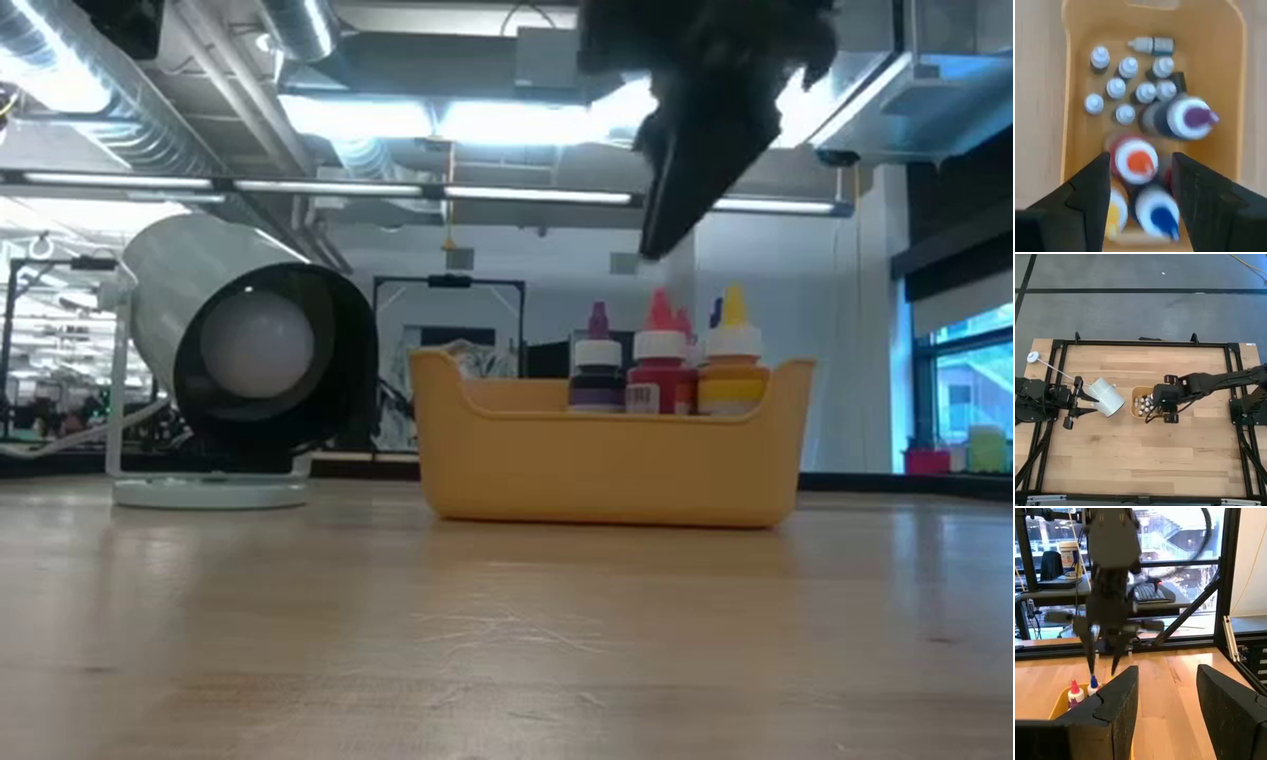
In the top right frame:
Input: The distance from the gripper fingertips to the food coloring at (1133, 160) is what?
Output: 1.8 in
